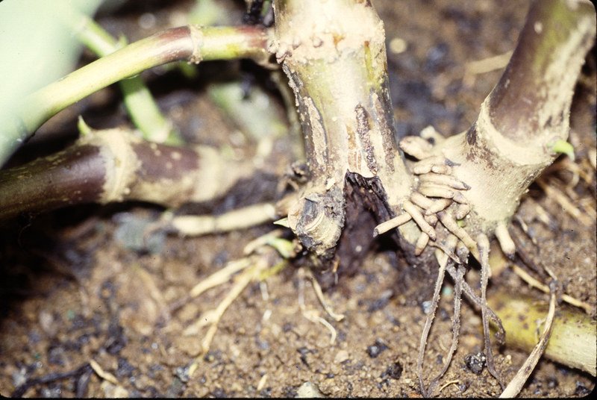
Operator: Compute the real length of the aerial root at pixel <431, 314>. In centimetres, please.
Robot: 4.0cm.
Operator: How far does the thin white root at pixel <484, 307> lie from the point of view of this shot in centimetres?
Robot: 14.5cm.
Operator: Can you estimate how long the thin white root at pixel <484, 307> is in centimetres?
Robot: 3.9cm.
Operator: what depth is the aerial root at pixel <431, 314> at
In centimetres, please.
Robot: 14.7cm.
